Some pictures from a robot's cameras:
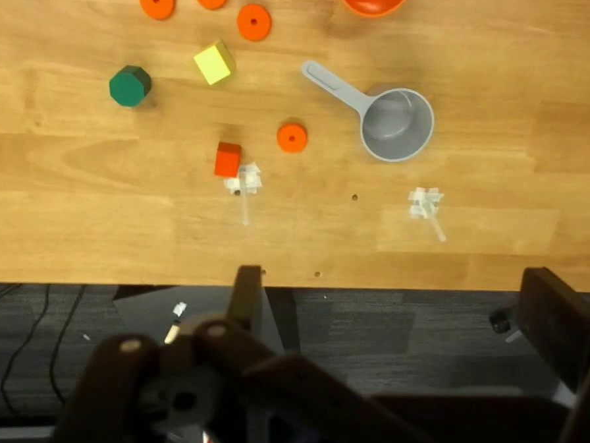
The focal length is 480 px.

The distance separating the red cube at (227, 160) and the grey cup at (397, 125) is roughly 217 mm.
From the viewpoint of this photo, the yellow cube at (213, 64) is 538 mm away.
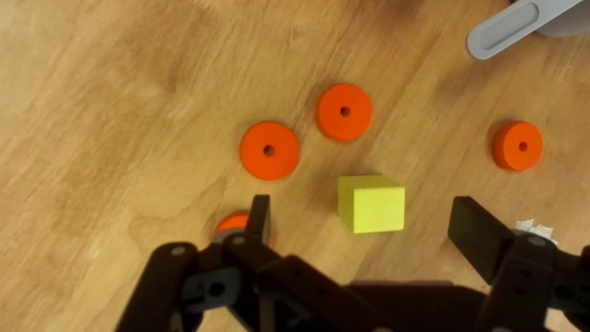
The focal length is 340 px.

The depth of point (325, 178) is 229 mm.
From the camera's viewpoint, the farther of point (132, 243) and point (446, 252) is point (446, 252).
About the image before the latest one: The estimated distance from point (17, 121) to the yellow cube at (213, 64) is 253 mm.
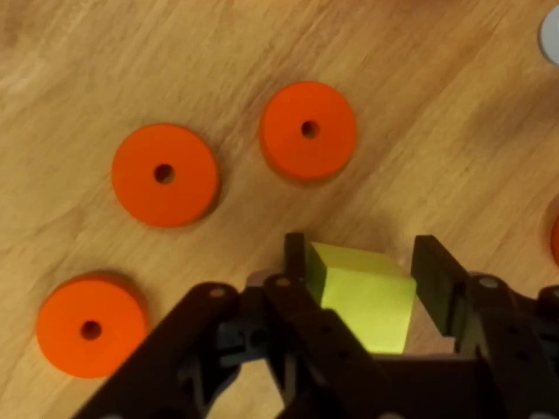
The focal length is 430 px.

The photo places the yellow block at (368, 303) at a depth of 143 mm.
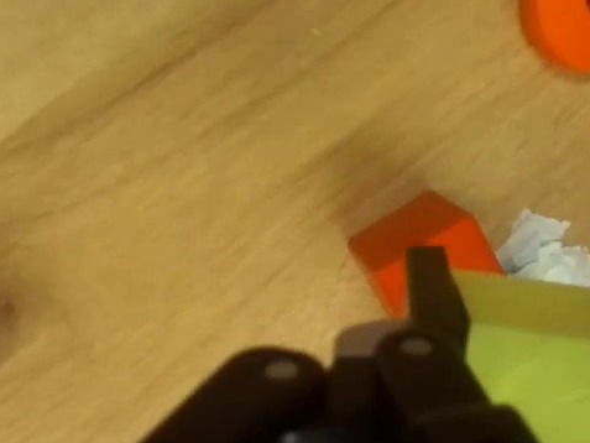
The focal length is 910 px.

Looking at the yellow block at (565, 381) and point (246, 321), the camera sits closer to the yellow block at (565, 381).
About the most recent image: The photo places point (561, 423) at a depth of 147 mm.
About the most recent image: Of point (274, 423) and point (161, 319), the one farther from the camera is point (161, 319).
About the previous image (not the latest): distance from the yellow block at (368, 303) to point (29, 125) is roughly 132 mm
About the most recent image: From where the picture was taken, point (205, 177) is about 235 mm away.
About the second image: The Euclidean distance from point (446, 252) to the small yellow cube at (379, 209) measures 86 mm.
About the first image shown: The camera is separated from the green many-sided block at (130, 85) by 534 mm.
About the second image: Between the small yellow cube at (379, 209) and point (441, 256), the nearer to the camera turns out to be the small yellow cube at (379, 209).
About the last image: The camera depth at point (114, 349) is 241 mm.
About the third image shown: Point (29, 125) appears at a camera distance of 150 mm.
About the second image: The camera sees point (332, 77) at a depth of 226 mm.
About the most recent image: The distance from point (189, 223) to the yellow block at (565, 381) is 118 mm.
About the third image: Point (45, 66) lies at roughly 150 mm from the camera.
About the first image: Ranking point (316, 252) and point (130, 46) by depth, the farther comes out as point (316, 252).
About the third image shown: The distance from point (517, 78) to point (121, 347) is 194 mm.
